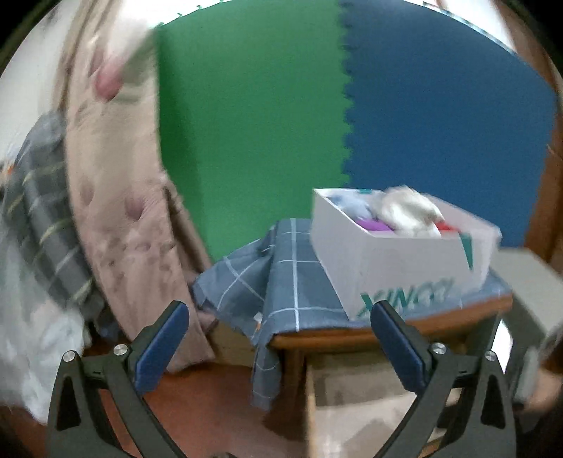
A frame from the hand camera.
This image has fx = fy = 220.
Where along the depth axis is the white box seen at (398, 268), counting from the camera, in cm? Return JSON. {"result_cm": 21.0}
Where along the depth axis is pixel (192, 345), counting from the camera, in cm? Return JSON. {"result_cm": 55.9}
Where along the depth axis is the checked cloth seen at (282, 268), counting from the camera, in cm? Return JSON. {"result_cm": 35.3}
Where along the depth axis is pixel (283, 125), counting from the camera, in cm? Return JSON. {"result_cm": 54.7}
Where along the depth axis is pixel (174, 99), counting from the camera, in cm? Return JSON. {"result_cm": 53.2}
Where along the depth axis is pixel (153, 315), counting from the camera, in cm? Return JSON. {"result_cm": 50.8}
